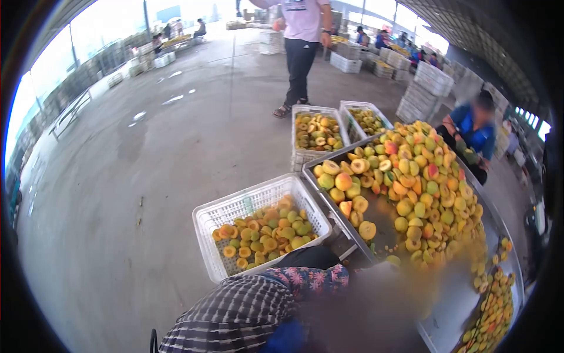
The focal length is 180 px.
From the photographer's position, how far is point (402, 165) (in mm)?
616

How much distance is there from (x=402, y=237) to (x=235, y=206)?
758 mm

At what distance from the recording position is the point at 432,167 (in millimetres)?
574

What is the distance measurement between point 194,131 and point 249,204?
1.015 m

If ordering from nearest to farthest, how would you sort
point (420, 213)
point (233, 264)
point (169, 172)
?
point (420, 213)
point (233, 264)
point (169, 172)

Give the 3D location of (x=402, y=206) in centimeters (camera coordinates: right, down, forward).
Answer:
(47.5, 12.8, 58.8)

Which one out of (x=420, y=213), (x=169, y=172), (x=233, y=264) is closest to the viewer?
(x=420, y=213)

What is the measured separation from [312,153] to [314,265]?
2.180ft

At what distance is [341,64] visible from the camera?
268.5 centimetres

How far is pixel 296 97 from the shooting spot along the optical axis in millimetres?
1624

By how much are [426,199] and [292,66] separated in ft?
4.439

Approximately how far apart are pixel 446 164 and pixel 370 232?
504mm

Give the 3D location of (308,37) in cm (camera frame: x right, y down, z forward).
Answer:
(22.0, -108.6, 113.4)

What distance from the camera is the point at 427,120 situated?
1778 mm

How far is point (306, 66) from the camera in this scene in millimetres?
1332

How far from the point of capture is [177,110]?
1.825 meters

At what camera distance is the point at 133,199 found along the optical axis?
0.992 metres

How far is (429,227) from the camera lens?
0.510 m

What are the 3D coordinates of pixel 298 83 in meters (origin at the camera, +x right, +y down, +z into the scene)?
(0.154, -0.806, 1.480)

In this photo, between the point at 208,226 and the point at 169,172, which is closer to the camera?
the point at 208,226

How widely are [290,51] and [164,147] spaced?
1353mm

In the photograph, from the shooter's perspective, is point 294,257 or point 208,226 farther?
point 208,226
